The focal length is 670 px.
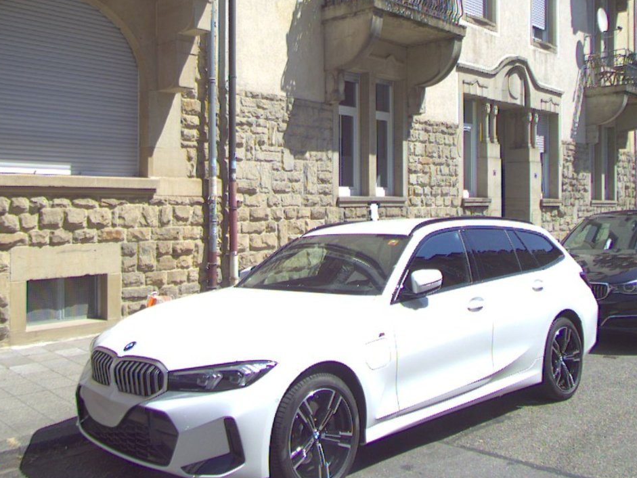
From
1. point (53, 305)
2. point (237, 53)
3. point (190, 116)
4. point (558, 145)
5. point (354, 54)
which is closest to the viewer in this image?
point (53, 305)

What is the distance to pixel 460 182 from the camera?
536 inches

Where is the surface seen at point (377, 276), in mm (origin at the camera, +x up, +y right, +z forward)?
(-249, 397, 4848)

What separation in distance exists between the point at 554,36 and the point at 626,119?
4.47m

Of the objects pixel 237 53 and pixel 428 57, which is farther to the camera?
pixel 428 57

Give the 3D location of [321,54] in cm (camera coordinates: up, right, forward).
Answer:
(276, 3, 1038)

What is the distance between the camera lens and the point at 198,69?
8.51m

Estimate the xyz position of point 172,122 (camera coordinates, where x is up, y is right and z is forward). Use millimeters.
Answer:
(1407, -1854, 8267)

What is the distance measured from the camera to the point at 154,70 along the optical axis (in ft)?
26.4

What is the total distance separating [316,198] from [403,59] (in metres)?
3.31

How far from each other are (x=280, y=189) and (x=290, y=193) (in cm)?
24

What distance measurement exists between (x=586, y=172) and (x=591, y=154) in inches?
23.5

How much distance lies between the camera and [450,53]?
38.4 ft

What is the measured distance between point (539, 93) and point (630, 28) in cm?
666

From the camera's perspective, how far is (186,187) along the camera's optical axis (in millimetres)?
8447

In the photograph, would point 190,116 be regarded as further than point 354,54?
No

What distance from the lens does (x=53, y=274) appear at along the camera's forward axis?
7062 mm

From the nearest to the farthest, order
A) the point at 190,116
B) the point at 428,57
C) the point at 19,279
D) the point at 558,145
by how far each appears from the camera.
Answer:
the point at 19,279 → the point at 190,116 → the point at 428,57 → the point at 558,145

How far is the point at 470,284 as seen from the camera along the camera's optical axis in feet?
16.1

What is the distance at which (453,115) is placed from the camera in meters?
13.4

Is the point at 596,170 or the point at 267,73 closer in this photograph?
the point at 267,73

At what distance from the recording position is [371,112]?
11.4 metres

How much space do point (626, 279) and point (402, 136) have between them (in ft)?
17.4
